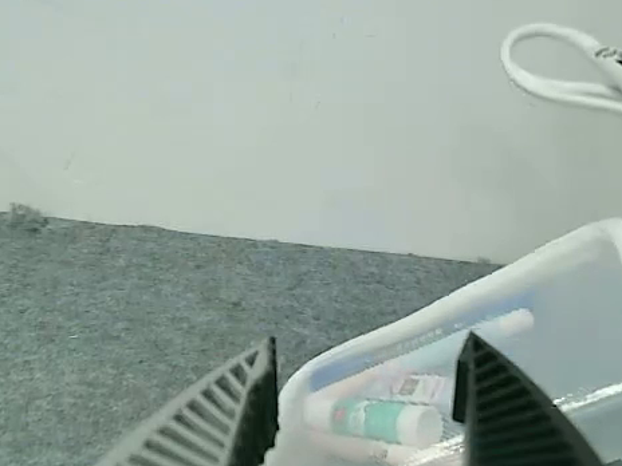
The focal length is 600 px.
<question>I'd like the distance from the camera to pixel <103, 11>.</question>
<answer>Approximately 469 millimetres</answer>
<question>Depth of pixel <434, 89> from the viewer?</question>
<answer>Approximately 506 millimetres</answer>
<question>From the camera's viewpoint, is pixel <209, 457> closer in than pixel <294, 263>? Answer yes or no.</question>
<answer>Yes</answer>
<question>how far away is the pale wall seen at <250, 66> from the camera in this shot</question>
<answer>Approximately 492 millimetres</answer>
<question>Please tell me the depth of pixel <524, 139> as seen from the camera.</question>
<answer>Approximately 530 millimetres</answer>
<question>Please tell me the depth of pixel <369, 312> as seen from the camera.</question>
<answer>Approximately 484 millimetres</answer>
